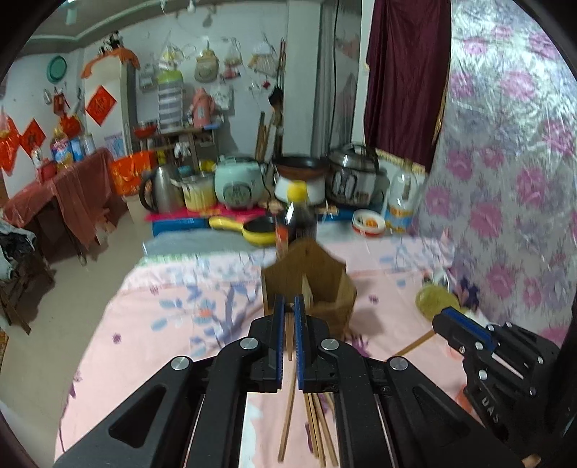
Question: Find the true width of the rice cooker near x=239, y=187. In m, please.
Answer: My estimate is 0.206 m.

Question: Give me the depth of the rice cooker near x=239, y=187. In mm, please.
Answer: Close to 856 mm.

